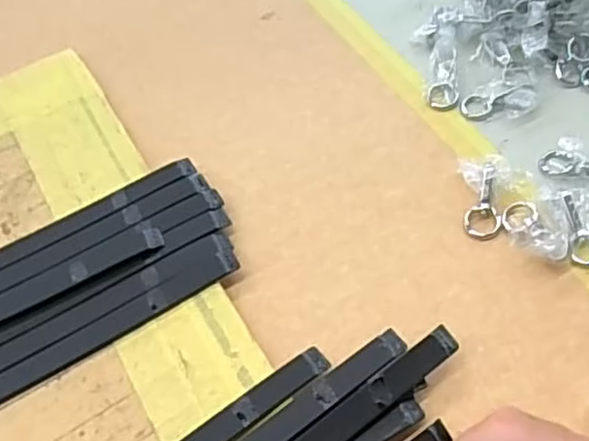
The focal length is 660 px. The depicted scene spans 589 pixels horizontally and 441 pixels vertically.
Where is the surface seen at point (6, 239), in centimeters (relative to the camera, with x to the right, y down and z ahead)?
(-17.3, 1.2, 42.9)

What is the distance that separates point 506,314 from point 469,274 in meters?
0.032

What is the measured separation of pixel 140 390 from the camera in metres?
0.354

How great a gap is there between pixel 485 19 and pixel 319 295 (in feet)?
0.807

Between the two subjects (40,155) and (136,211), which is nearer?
(136,211)

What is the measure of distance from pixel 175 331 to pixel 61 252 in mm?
92

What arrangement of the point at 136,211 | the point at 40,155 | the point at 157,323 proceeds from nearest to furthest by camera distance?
the point at 157,323 → the point at 136,211 → the point at 40,155

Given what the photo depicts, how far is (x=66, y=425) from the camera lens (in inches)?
13.74

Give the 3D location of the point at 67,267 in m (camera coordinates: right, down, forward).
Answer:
(-0.127, 0.027, 0.397)

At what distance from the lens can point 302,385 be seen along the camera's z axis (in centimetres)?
33.3

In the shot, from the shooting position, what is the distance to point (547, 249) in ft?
1.166

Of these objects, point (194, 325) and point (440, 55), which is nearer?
point (194, 325)

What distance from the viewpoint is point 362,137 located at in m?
0.445

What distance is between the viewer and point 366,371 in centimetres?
32.8

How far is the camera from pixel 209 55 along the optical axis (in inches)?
20.23

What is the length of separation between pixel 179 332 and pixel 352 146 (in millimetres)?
166

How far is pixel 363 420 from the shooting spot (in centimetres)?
31.4

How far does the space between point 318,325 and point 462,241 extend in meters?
0.099

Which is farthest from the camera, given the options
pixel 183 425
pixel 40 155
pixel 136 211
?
pixel 40 155

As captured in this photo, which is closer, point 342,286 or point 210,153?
point 342,286

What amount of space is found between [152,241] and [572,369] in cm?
24.6

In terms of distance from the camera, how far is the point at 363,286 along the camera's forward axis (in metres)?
0.376

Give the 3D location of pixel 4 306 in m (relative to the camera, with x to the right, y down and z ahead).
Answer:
(-0.160, 0.048, 0.395)
